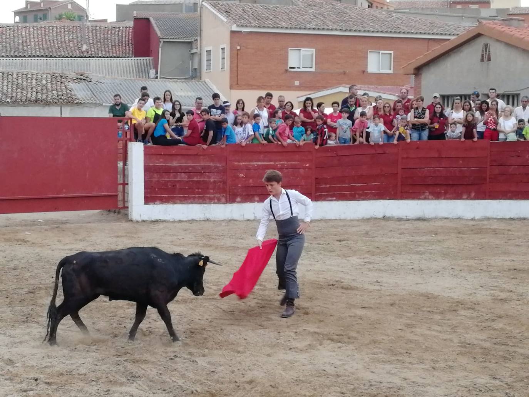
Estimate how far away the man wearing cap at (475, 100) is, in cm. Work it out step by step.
Opposite edges: (474, 90), (476, 110)
Actual size ≈ 38.2 cm
Size in pixels = sqrt((476 - 474)^2 + (110 - 90)^2) = 20 px
Focal length ≈ 770 px
Distance from the camera = focal length * actual size / size in pixels = 770 * 38.2 / 20 = 1470.7 cm
